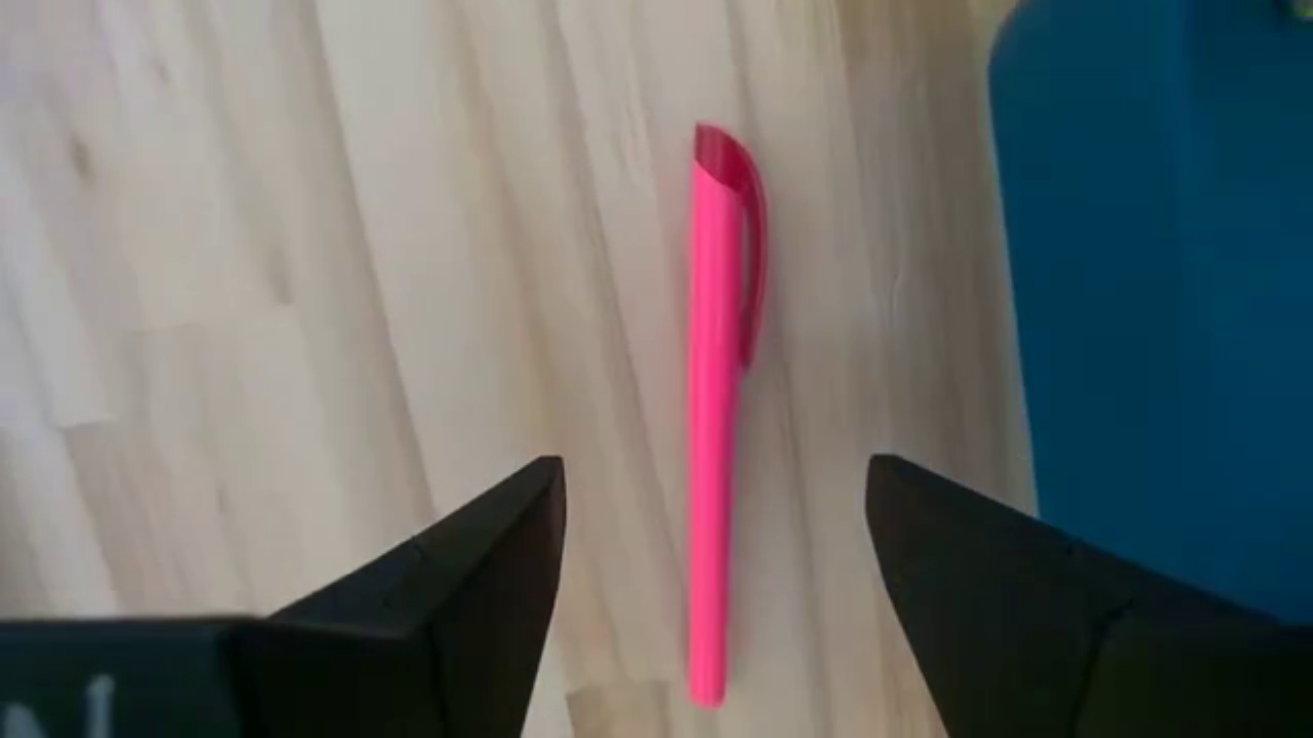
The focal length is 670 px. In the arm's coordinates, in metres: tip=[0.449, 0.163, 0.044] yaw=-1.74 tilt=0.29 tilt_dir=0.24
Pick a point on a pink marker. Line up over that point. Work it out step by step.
Pink marker: pixel (719, 413)
Where the gripper would land: (729, 441)
Gap right in the picture ~ -0.002 m
Gap up in the picture ~ 0.007 m
Picture right, in the arm's axes = (cos(yaw), sin(yaw)) = (cos(-1.74), sin(-1.74)) = (-0.168, -0.986)
Picture up, in the arm's axes = (-sin(yaw), cos(yaw)) = (0.986, -0.168)
Move = gap right * picture right + gap up * picture up = -0.002 * (-0.168, -0.986) + 0.007 * (0.986, -0.168) = (0.007, 0.001) m
Goal = tip + move = (0.449, 0.163) + (0.007, 0.001) = (0.456, 0.164) m
Distance to move = sqrt(0.007**2 + 0.001**2) = 0.007 m
Already lined up (within 0.02 m)? 0.007 < 0.02, so yes
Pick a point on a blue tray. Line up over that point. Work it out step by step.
Blue tray: pixel (1170, 269)
Where the gripper would land: (729, 441)
Gap right in the picture ~ 0.099 m
Gap up in the picture ~ 0.039 m
Picture right, in the arm's axes = (cos(yaw), sin(yaw)) = (cos(-1.74), sin(-1.74)) = (-0.168, -0.986)
Picture up, in the arm's axes = (-sin(yaw), cos(yaw)) = (0.986, -0.168)
Move = gap right * picture right + gap up * picture up = 0.099 * (-0.168, -0.986) + 0.039 * (0.986, -0.168) = (0.022, -0.104) m
Goal = tip + move = (0.449, 0.163) + (0.022, -0.104) = (0.471, 0.059) m
Distance to move = sqrt(0.022**2 + (-0.104)**2) = 0.106 m
Already lined up (within 0.02 m)? 0.106 >= 0.02, so no
